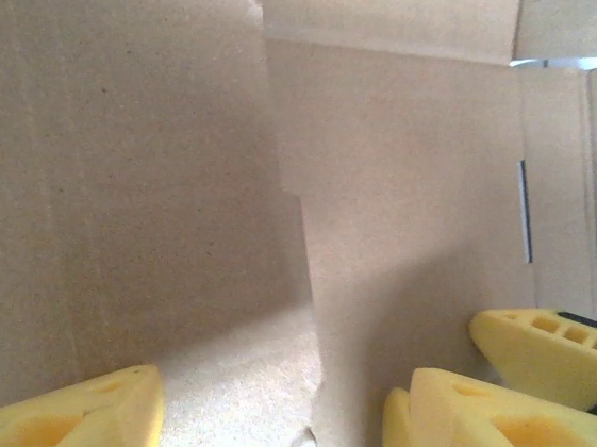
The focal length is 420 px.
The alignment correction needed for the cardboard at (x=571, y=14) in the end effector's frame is 7 in right and 3 in up.
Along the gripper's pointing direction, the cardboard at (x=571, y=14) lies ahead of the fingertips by 9 in.
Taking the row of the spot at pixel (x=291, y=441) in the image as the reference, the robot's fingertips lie above it.
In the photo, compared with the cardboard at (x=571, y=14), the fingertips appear lower.
